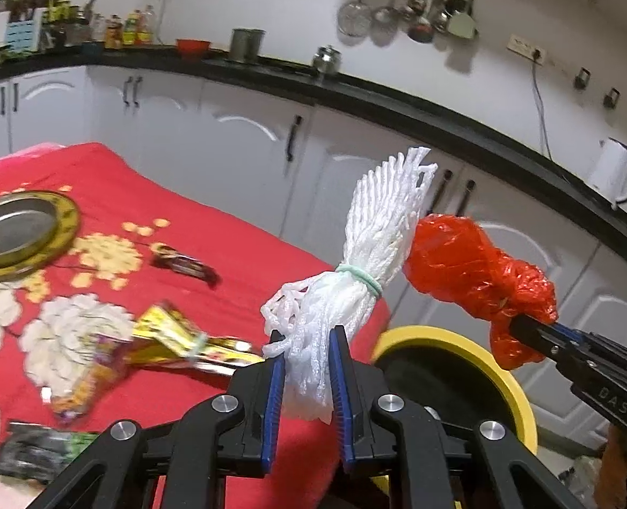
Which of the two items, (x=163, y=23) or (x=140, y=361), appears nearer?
(x=140, y=361)

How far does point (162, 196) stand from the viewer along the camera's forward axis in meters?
0.432

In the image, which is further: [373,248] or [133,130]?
[133,130]

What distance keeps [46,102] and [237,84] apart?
98.9 centimetres

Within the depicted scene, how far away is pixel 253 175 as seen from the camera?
0.935 m

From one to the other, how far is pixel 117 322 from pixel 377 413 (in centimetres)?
25.6

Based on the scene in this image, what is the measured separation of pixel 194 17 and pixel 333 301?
1893mm

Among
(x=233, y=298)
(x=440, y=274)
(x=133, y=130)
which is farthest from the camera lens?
(x=133, y=130)

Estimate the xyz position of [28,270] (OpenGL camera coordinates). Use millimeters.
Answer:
(-287, -13, -241)

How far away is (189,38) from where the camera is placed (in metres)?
1.406

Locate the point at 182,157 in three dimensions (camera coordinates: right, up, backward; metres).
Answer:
(-0.448, 0.337, -1.040)

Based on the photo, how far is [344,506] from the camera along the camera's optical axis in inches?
10.36

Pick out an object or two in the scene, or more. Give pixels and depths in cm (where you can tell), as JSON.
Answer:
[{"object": "dark green packet", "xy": [36, 450]}, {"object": "red bag", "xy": [476, 281], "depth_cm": 19.1}, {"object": "gold-rimmed metal plate", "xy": [14, 236]}, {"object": "yellow snack wrapper", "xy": [175, 346], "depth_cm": 22.4}, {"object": "small dark wrapper", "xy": [186, 265], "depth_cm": 32.4}, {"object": "red flowered tablecloth", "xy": [175, 222], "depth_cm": 38.5}]

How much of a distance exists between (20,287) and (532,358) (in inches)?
17.19

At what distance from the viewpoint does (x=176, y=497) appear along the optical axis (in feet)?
0.141

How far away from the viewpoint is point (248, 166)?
931 millimetres

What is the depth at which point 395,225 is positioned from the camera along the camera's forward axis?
15.0 centimetres

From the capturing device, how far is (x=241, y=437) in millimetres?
66
